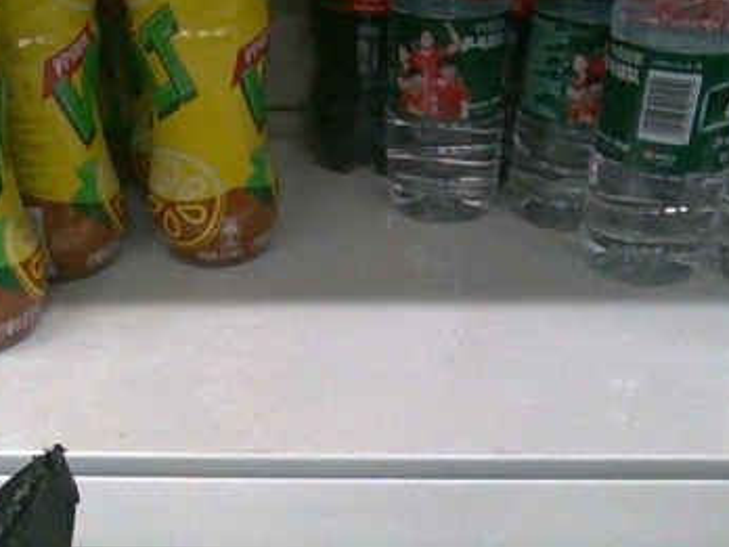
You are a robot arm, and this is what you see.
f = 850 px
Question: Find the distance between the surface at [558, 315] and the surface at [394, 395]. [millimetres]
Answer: My estimate is 101 millimetres.

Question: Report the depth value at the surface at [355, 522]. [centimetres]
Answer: It's about 31.1 centimetres away.

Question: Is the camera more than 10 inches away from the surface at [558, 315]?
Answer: Yes.

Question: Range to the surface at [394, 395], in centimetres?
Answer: Roughly 34.6 centimetres from the viewpoint.

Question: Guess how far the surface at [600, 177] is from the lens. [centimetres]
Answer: Its depth is about 41.6 centimetres.

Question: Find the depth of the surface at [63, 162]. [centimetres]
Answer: About 38.8 centimetres.

